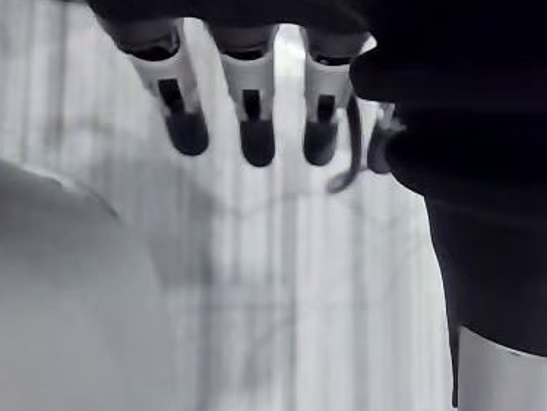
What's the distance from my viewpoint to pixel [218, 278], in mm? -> 632 mm.
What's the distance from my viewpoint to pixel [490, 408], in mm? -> 107 mm.
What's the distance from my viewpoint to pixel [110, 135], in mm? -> 625 mm.
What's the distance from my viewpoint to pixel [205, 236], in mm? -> 638 mm.
